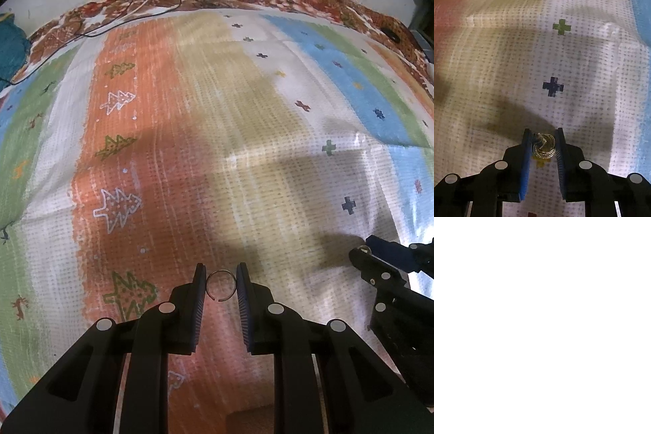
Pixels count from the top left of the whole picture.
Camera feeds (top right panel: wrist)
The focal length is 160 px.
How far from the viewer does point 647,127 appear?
0.122 meters

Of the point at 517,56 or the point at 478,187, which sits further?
the point at 517,56

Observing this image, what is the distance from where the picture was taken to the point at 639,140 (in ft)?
0.397

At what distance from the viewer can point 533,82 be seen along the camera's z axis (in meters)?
0.130

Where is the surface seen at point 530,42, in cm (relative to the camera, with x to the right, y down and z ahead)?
(-1.1, -5.8, 13.6)

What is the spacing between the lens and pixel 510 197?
6.5 cm

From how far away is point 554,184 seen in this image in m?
0.116

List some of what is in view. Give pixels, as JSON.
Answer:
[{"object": "small gold ring", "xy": [544, 147]}]

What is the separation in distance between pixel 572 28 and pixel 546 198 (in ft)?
0.480

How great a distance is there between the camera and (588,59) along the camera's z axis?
5.17 inches

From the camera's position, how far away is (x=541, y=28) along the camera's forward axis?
0.138 m

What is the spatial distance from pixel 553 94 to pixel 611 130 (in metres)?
0.055

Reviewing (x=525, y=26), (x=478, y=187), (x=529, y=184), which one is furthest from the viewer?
(x=525, y=26)

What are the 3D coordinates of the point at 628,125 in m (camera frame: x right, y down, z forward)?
(0.071, 0.015, 0.123)

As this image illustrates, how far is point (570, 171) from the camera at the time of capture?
7.7 cm

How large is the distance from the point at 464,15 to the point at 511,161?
155mm

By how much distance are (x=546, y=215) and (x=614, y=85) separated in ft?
0.394

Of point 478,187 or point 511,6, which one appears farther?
point 511,6
